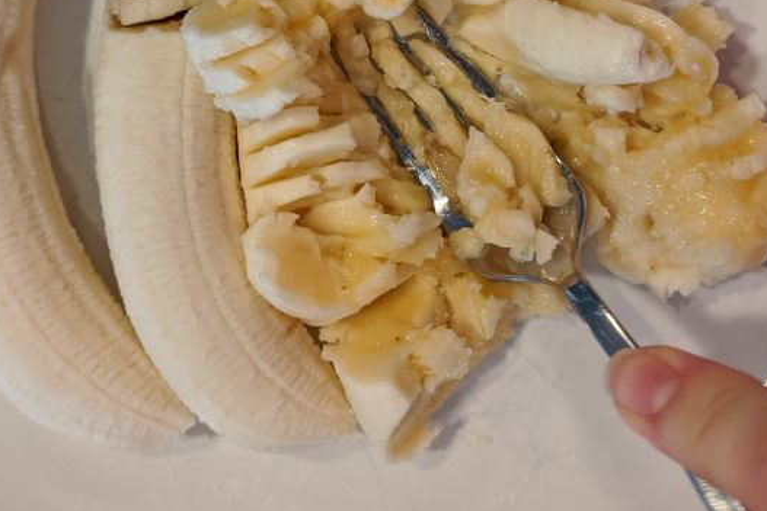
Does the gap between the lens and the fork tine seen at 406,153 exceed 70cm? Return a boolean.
False
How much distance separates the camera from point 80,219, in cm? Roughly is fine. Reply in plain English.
It's about 30cm away.
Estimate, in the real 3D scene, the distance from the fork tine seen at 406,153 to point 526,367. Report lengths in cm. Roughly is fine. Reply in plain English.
Straight line: 5cm.
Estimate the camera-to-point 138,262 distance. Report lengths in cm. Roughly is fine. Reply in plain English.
Estimated at 28cm.
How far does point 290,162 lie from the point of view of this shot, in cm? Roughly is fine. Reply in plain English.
Close to 27cm.
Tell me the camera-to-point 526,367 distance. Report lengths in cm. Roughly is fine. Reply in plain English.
29cm from the camera.
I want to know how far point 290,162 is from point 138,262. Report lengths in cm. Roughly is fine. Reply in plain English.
approx 4cm
